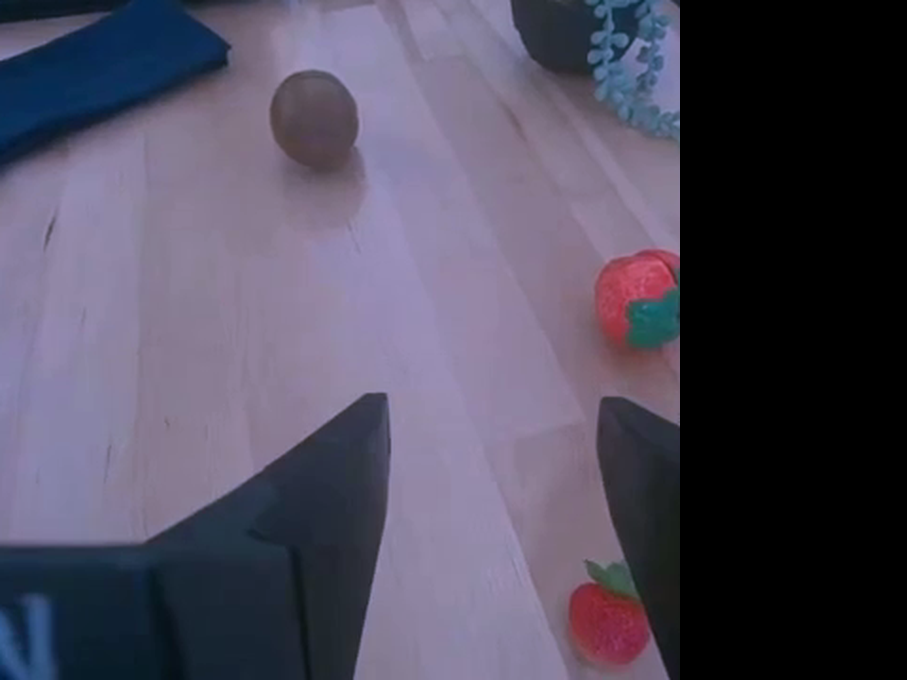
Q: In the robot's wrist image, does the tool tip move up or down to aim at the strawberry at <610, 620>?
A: down
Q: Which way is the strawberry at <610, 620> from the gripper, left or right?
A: right
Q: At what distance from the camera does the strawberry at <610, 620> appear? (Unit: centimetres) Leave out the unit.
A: 19.7
